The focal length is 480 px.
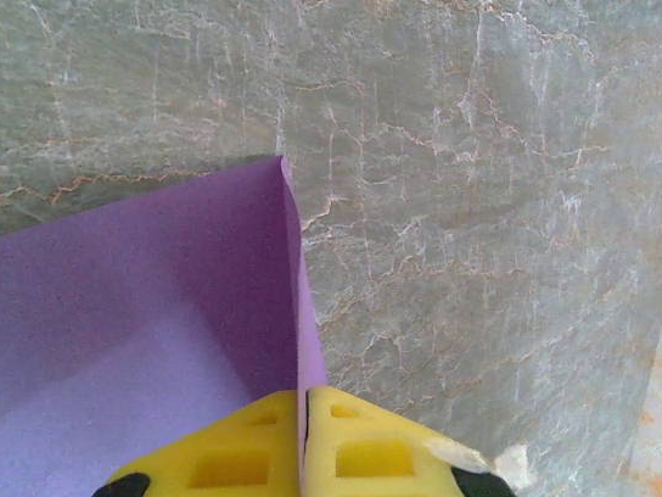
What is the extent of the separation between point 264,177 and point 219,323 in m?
0.04

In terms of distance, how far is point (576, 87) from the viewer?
0.28m

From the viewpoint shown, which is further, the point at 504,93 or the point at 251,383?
the point at 504,93

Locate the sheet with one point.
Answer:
(110, 331)

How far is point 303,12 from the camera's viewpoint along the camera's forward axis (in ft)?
0.44

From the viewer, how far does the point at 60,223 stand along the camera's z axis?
97 mm

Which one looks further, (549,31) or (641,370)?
(641,370)

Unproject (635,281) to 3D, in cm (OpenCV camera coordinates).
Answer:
(27.6, 3.0, 44.4)

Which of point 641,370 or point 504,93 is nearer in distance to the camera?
point 504,93

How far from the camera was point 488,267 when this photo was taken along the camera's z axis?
9.40 inches

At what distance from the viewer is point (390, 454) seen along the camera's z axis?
0.238 feet

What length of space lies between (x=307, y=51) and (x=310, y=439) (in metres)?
0.11

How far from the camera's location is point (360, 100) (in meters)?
0.16

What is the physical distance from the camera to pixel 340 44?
0.478 ft

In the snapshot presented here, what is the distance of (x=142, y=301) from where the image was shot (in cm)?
11.1

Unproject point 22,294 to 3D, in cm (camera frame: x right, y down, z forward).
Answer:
(-6.2, 0.9, 9.3)

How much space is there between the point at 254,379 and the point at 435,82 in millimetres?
126

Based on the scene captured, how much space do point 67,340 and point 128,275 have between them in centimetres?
1.8
